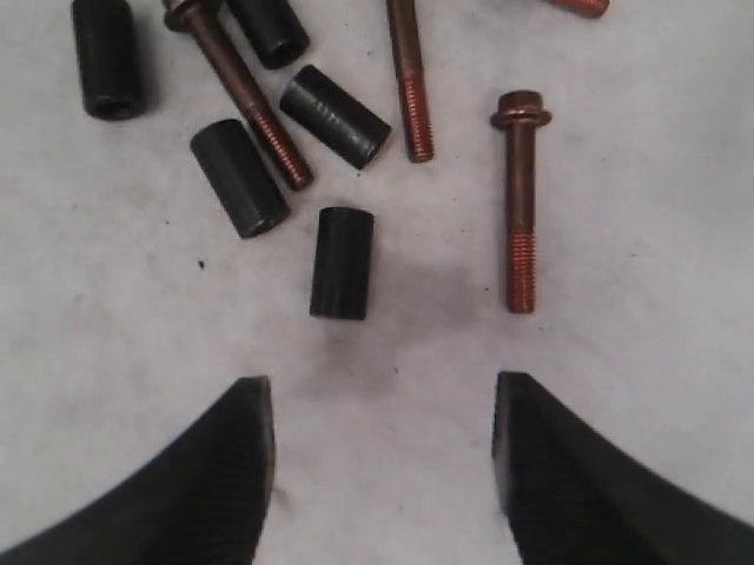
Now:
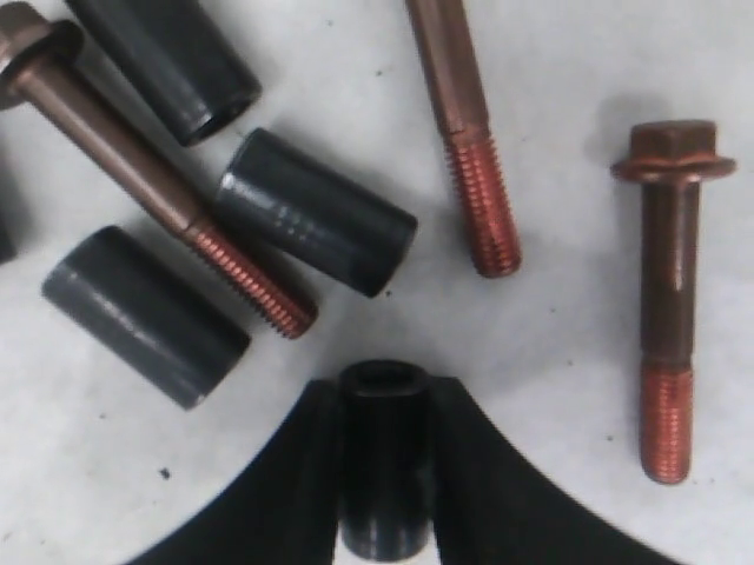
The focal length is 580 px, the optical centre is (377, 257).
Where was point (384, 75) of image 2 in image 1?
[372, 56]
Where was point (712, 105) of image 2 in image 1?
[544, 101]
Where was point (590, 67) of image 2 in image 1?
[481, 71]
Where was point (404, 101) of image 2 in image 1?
[381, 71]
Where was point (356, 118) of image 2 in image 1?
[354, 74]
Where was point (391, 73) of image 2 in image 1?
[375, 55]
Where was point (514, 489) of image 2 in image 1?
on the gripper
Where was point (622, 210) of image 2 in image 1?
[497, 149]
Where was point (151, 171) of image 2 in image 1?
[242, 69]
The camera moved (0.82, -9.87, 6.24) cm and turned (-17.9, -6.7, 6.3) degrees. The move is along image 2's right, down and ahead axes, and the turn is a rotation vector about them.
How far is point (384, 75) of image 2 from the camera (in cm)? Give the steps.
Match in image 1: (372, 56)
Lens distortion: small
Without the rotation = (372, 56) rotated by (17.9, 6.7, -6.3) degrees = (408, -183)
Disparity in y = -183 - 75 = -258 px
Pixels from centre = -183 - 257 = -440 px
Depth = (focal length × move down - pixels from centre × move ahead) / disparity = (580 × (-9.87) - (-440) × 6.24) / (-258) = (-5724.6 - (-2745.6)) / (-258) = -2979 / (-258) = 11.5 cm
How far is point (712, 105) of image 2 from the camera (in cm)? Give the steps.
Match in image 1: (544, 101)
Lens distortion: small
Without the rotation = (544, 101) rotated by (17.9, 6.7, -6.3) degrees = (621, -159)
Disparity in y = -159 - 105 = -264 px
Pixels from centre = -159 - 257 = -416 px
Depth = (focal length × move down - pixels from centre × move ahead) / disparity = (580 × (-9.87) - (-416) × 6.24) / (-264) = (-5724.6 - (-2595.84)) / (-264) = -3128.76 / (-264) = 11.9 cm
